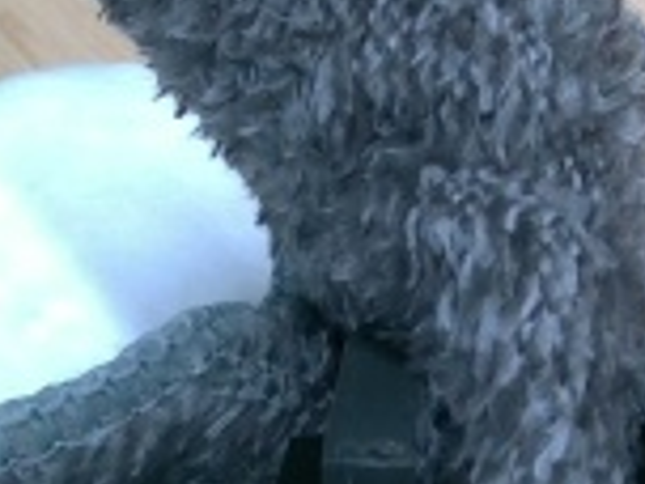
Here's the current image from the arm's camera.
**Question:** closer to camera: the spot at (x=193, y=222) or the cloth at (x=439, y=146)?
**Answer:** the cloth at (x=439, y=146)

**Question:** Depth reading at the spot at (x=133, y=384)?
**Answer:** 114 millimetres

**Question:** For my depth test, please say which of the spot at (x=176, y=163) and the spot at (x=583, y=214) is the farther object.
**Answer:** the spot at (x=176, y=163)

